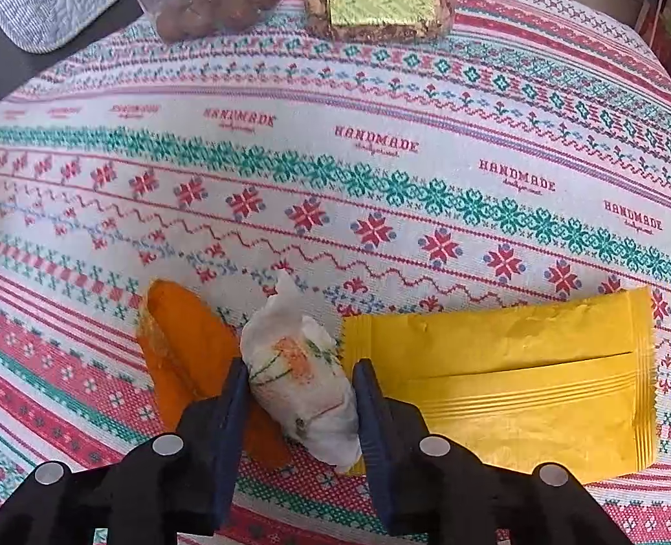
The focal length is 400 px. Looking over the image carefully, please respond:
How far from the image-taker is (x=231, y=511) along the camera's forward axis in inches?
4.75

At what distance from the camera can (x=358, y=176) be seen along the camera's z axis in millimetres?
176

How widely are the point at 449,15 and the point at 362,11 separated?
58mm

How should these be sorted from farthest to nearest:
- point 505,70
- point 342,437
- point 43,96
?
point 43,96 > point 505,70 > point 342,437

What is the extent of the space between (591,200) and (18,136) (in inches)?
14.33

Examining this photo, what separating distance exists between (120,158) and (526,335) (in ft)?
0.686

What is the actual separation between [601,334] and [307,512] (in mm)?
122

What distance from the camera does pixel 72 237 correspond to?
16.8 cm

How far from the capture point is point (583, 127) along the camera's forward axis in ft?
0.610

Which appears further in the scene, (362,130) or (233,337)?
(362,130)

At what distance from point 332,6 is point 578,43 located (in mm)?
188

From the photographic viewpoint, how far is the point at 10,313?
15.2 cm

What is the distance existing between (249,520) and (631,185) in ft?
0.793

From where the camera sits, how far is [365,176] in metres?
0.176

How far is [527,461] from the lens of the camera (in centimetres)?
11.5

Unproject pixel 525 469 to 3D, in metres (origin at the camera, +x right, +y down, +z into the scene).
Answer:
(0.067, 0.067, 0.115)

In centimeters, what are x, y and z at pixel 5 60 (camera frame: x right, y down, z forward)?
(-41.3, -27.5, 32.1)

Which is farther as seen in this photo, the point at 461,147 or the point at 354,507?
the point at 461,147

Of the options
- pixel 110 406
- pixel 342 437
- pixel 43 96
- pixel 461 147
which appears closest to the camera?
pixel 342 437

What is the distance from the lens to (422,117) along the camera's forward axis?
18.9 cm

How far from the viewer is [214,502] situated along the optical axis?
0.066 metres

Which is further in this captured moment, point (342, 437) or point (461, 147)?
point (461, 147)

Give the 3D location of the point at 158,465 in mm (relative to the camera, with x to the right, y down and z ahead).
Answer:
(-36, 40, 69)
